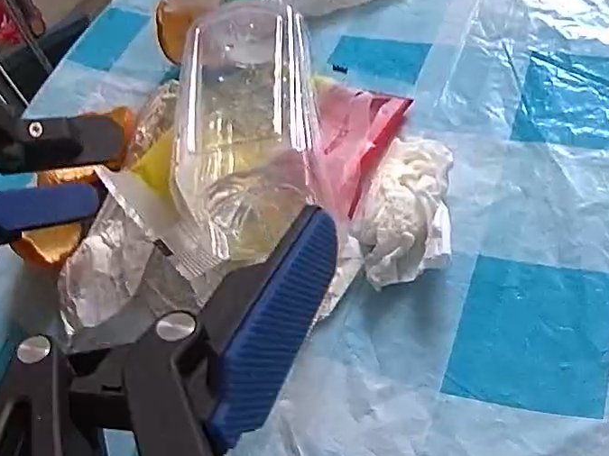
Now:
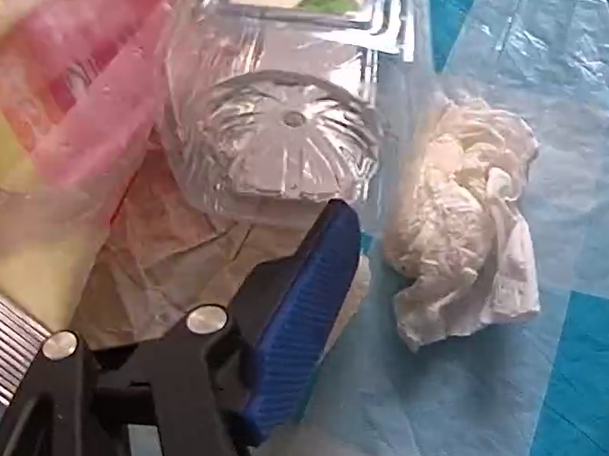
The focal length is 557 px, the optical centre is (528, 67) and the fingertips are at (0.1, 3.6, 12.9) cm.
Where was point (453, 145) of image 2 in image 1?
[398, 163]
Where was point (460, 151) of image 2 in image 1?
[402, 166]
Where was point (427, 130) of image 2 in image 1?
[383, 157]
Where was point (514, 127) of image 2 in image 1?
[437, 150]
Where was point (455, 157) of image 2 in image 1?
[398, 169]
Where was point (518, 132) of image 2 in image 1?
[439, 153]
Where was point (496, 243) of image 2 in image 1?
[425, 218]
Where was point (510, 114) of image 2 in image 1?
[435, 142]
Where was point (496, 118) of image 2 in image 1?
[425, 145]
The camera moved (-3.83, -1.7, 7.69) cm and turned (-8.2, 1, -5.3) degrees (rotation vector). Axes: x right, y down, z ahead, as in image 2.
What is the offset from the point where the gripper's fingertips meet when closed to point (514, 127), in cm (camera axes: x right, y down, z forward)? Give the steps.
Same point in image 1: (437, 150)
Lens distortion: small
Without the rotation = (437, 150) rotated by (8.2, -1, 5.3) degrees = (424, 61)
Parallax in x = 424 − 514 = -90 px
Pixels from centre = 424 − 528 = -104 px
Depth = (focal length × move right − pixels from centre × move ahead) / parallax = (557 × (-3.83) − (-104) × 7.69) / (-90) = (-2133.31 − (-799.76)) / (-90) = -1333.55 / (-90) = 14.8 cm
Right of the camera = (x − centre x) × depth / focal length = (514 − 528) × 14.8 / 557 = -0.4 cm
Down from the camera = (y − centre y) × depth / focal length = (127 − 67) × 14.8 / 557 = 1.6 cm
From the fingertips = (right, down, depth) − fingertips = (-0.4, 1.6, 14.8) − (0.1, 3.6, 12.9) = (-0.5, -2.0, 1.9) cm
Would closing now pinch that exact spot? no
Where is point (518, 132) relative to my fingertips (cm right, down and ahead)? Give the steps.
Same point in image 1: (439, 153)
Lens distortion: small
Without the rotation = (439, 153) rotated by (8.2, -1, 5.3) degrees = (426, 64)
Parallax in x = 426 − 518 = -92 px
Pixels from centre = 426 − 528 = -102 px
Depth = (focal length × move right − pixels from centre × move ahead) / parallax = (557 × (-3.83) − (-102) × 7.69) / (-92) = (-2133.31 − (-784.38)) / (-92) = -1348.93 / (-92) = 14.7 cm
Right of the camera = (x − centre x) × depth / focal length = (518 − 528) × 14.7 / 557 = -0.3 cm
Down from the camera = (y − centre y) × depth / focal length = (132 − 67) × 14.7 / 557 = 1.7 cm
From the fingertips = (right, down, depth) − fingertips = (-0.3, 1.7, 14.7) − (0.1, 3.6, 12.9) = (-0.4, -1.9, 1.8) cm
Would closing now pinch that exact spot? no
